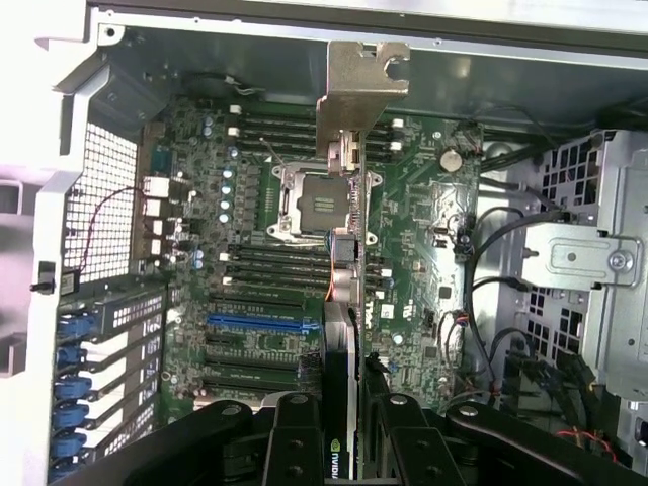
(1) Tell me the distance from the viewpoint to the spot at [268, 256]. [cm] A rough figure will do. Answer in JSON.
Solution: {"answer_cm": 38}
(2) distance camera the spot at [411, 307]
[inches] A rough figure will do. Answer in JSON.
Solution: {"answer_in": 15}
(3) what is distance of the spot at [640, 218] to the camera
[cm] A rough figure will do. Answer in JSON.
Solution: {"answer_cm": 29}
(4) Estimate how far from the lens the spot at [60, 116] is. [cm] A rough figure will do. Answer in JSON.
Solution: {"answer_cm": 24}
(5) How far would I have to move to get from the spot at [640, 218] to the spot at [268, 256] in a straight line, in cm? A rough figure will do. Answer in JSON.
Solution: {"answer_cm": 30}
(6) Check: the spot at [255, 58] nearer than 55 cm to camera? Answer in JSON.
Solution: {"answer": true}
